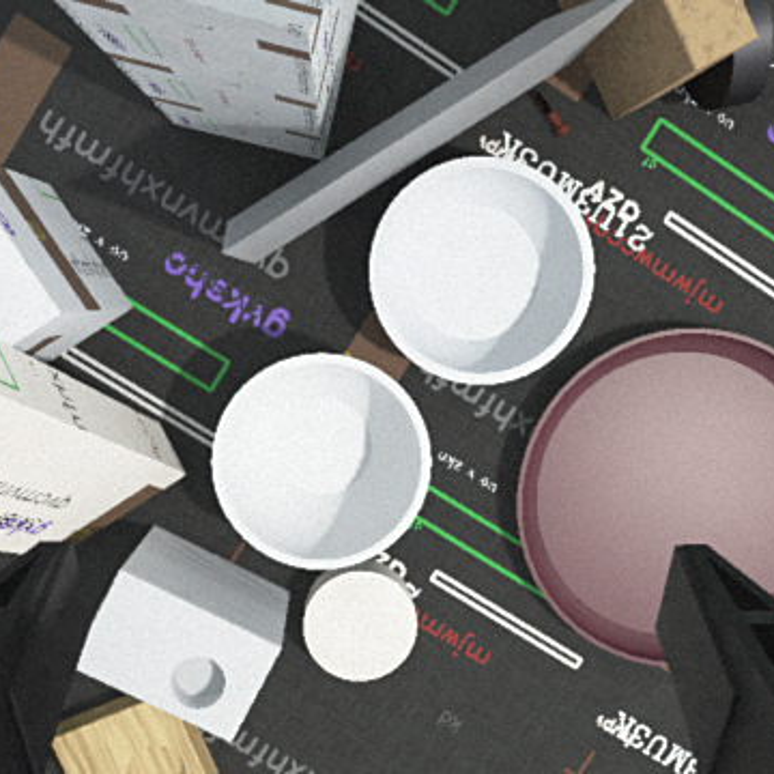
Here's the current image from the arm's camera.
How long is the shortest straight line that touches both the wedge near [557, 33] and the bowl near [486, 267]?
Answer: 0.008 m.
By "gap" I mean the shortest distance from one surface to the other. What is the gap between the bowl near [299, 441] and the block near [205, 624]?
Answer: 0.023 m.
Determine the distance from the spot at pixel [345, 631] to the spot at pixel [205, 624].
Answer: 0.073 m.
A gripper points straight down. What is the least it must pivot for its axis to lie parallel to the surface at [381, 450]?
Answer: 44°.
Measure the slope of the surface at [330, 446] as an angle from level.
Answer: 0°.
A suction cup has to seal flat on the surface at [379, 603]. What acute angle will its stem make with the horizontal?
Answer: 90°.
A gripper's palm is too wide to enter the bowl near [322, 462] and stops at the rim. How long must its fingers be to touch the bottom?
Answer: 0.038 m.
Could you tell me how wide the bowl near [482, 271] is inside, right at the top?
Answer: 0.082 m.
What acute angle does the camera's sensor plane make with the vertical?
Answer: 83°.
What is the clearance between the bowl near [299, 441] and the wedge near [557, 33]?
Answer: 0.041 m.
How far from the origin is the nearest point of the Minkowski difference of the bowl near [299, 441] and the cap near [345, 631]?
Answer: 0.014 m.
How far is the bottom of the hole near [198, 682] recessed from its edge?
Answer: 0.010 m.
